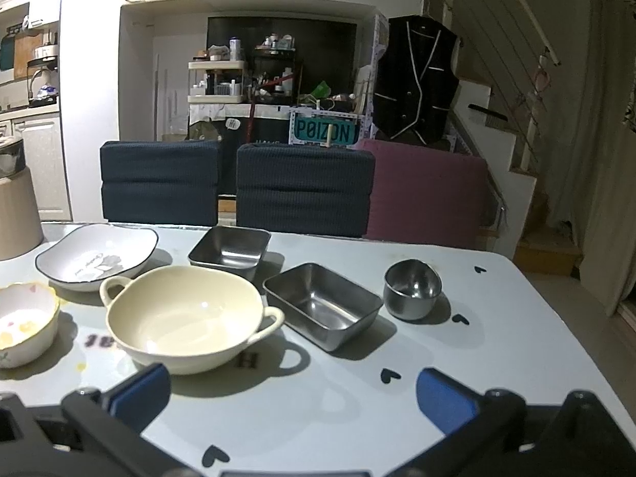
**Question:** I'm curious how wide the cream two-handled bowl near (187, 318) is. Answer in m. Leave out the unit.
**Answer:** 0.172

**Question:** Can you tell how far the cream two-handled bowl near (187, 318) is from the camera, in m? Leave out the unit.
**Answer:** 0.469

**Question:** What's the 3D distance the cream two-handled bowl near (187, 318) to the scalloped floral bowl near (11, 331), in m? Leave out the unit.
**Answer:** 0.246

